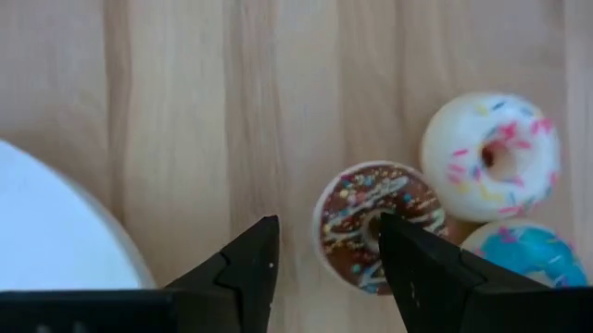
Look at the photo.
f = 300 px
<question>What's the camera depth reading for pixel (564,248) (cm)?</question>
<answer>Approx. 10.6cm</answer>
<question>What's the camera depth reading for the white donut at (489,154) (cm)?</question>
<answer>Approx. 11.3cm</answer>
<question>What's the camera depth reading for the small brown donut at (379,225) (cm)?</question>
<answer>Approx. 10.9cm</answer>
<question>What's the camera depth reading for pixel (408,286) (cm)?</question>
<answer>Approx. 8.4cm</answer>
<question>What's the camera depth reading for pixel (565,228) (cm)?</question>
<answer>Approx. 13.7cm</answer>
